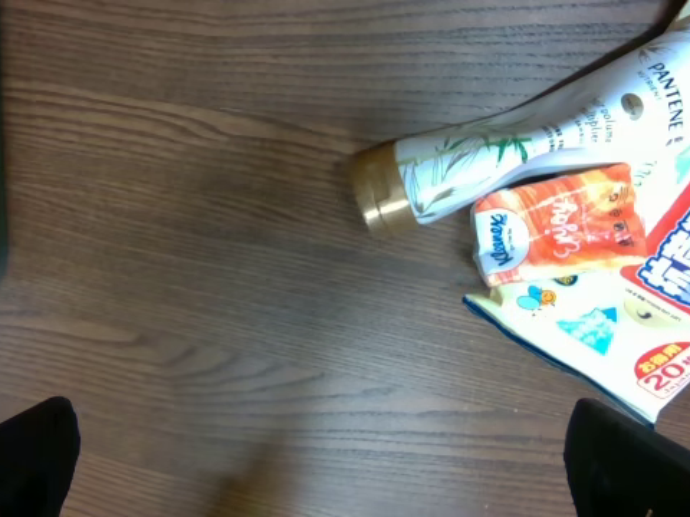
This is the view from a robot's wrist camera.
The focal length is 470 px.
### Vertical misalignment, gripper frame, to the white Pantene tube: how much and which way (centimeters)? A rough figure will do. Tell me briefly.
That's 4 cm up, gripper frame.

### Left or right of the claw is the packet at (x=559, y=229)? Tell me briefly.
I'm going with right.

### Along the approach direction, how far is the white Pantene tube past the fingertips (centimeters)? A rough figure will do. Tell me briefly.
Estimated 14 cm.

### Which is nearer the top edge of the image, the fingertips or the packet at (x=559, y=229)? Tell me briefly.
The packet at (x=559, y=229) is nearer the top of the image than the fingertips.

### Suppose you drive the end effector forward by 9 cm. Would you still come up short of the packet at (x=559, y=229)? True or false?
True

